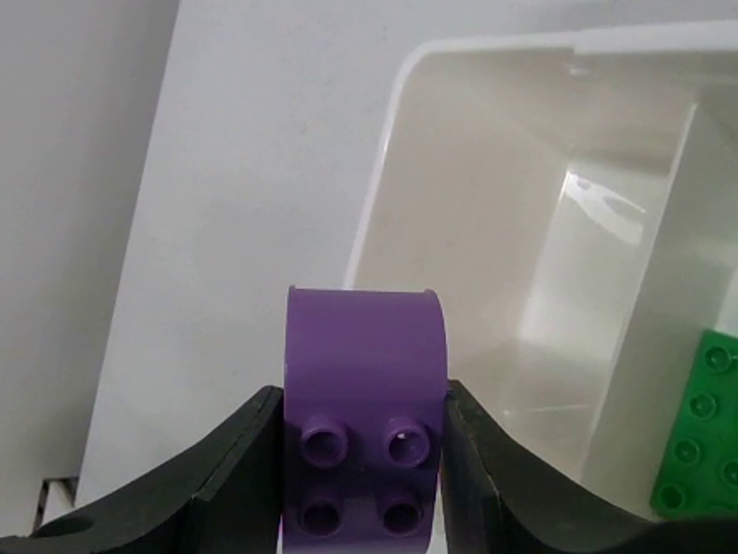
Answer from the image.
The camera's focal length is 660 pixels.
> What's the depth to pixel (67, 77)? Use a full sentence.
Pixel (67, 77) is at a depth of 632 mm.
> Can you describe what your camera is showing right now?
My black gripper fingers are holding a purple toy brick with round studs, beside a white divided container that has a green studded brick in it.
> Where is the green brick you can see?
It's inside the white container, in the right-hand compartment.
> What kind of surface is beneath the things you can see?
It's a plain, pale grey or white surface.
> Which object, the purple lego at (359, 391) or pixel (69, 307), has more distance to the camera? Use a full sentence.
From the camera's viewpoint, the farther of the purple lego at (359, 391) and pixel (69, 307) is pixel (69, 307).
